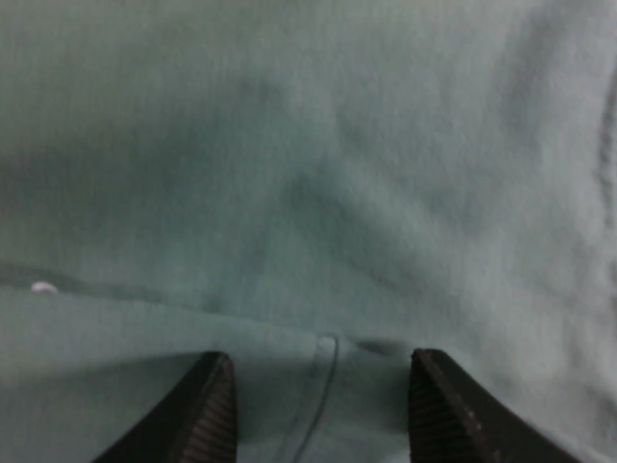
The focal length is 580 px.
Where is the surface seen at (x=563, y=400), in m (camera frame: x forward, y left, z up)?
(0.126, -0.055, -0.037)

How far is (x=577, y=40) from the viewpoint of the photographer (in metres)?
0.118

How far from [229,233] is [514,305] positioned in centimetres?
6.1

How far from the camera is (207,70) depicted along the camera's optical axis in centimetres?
11.3

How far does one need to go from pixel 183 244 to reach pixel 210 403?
0.114 feet

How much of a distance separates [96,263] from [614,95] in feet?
0.359

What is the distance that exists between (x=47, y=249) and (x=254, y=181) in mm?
43

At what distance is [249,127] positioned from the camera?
4.51 inches

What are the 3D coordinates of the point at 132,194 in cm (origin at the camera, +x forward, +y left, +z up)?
(11.4, 3.4, 0.7)

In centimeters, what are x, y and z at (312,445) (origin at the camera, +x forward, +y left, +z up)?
(12.1, -0.1, -4.5)

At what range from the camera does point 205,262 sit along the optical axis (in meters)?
0.117

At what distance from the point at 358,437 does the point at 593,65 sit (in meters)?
0.090

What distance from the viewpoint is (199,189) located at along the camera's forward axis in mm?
115

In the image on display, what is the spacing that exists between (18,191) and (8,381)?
1.45 inches

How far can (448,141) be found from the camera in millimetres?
118

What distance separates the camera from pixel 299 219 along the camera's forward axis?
117mm

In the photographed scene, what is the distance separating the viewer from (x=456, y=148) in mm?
118

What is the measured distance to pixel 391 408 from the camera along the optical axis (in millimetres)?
121
